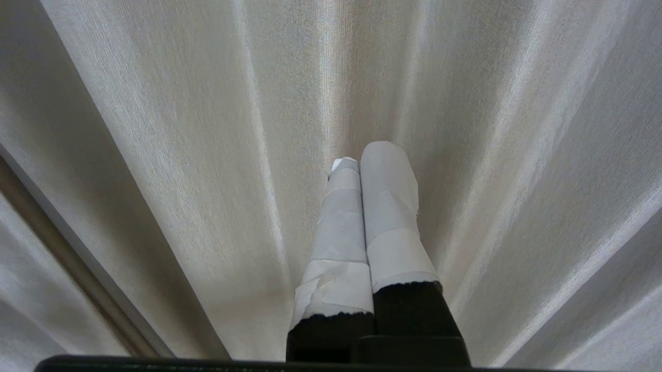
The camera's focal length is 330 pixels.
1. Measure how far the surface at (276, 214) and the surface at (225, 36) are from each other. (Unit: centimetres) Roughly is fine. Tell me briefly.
The surface at (225, 36) lies at a distance from the surface at (276, 214) of about 12 centimetres.
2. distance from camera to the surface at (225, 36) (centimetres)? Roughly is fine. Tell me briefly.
Relative to the camera, the surface at (225, 36) sits at a depth of 20 centimetres.
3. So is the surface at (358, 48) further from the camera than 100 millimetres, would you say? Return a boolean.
true
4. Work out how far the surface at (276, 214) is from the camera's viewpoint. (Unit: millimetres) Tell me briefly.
Relative to the camera, the surface at (276, 214) sits at a depth of 222 millimetres.
